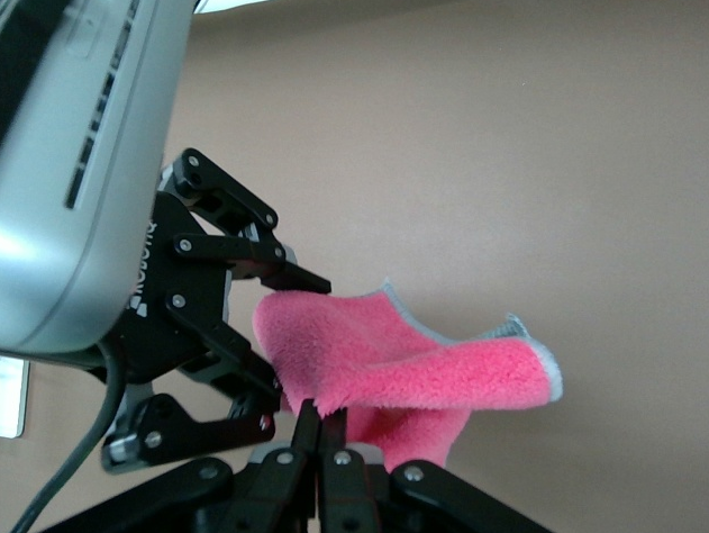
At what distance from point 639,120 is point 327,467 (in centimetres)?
48.1

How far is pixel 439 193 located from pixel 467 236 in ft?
0.195

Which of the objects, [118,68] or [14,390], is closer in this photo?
[118,68]

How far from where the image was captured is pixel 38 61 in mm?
92

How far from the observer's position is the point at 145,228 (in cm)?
9.9

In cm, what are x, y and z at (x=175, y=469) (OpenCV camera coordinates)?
(-4.6, 5.2, 11.1)

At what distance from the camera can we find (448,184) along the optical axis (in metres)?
0.495

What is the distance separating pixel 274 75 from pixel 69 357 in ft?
1.742

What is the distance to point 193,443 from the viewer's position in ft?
0.567

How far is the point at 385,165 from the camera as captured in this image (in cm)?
52.3

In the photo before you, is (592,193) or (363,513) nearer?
(363,513)

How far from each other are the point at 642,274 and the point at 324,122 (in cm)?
39.8

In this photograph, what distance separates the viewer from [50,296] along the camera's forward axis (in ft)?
0.272

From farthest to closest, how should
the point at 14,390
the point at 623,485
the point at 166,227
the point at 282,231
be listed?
1. the point at 14,390
2. the point at 282,231
3. the point at 623,485
4. the point at 166,227

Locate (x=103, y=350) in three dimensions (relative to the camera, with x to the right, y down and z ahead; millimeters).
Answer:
(-89, 30, 153)

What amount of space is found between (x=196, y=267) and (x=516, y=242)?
36.3 cm

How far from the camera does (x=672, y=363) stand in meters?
0.406

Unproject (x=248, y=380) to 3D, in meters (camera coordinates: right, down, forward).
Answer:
(-0.047, 0.051, 0.193)

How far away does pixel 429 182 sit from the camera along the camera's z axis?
0.503 meters

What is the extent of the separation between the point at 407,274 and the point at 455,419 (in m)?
0.319

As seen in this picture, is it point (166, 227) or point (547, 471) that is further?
point (547, 471)

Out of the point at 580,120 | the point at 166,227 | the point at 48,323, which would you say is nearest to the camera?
the point at 48,323

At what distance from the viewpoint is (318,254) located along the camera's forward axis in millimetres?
541
